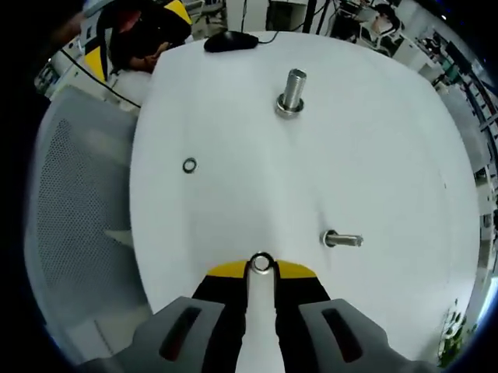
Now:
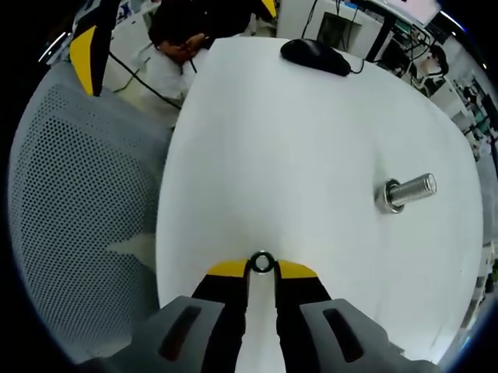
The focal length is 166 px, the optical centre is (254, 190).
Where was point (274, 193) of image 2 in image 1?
[198, 124]
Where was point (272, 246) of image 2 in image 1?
[199, 153]
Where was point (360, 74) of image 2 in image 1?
[272, 42]
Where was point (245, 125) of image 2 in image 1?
[181, 97]
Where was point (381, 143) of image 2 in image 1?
[285, 79]
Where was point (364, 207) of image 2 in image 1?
[268, 118]
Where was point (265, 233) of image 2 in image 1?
[194, 146]
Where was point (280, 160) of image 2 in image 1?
[202, 107]
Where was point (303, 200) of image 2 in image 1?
[217, 123]
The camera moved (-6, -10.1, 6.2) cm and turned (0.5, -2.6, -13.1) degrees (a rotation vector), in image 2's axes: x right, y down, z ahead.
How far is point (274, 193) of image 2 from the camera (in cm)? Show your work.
Match in image 1: (198, 124)
Lens distortion: too large to triangulate
Depth by eye: about 13.8 cm
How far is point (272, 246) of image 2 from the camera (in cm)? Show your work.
Match in image 1: (199, 153)
Lens distortion: small
Corrected for the turn = (199, 153) rotated by (-0.5, 2.6, 13.1) degrees = (217, 144)
Shift in y = 144 - 246 = -102 px
Pixels from centre = 144 - 190 = -46 px
Depth = (focal length * move down - pixels from centre * move ahead) / shift = (166 * (-10.1) - (-46) * 6.2) / (-102) = (-1676.6 - (-285.2)) / (-102) = -1391.4 / (-102) = 13.6 cm
